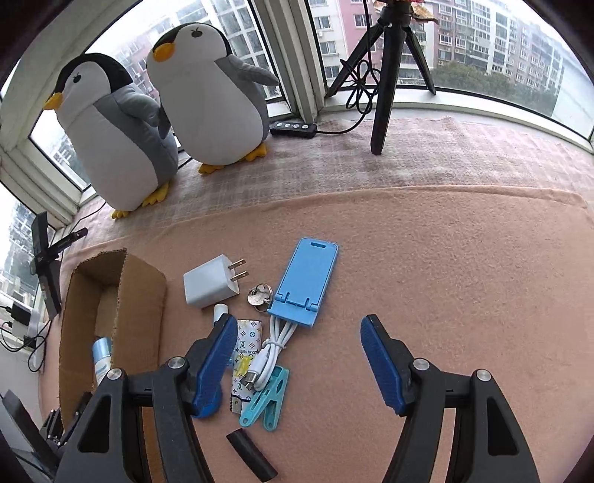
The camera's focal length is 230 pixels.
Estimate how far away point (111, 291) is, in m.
0.24
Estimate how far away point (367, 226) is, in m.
0.20
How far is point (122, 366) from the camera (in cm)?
12.9
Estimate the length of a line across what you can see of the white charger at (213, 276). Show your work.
Real size ≈ 3.7 cm
Edges: (207, 261), (223, 300)
Size in pixels = √((223 − 207)² + (300 − 261)²) = 42 px
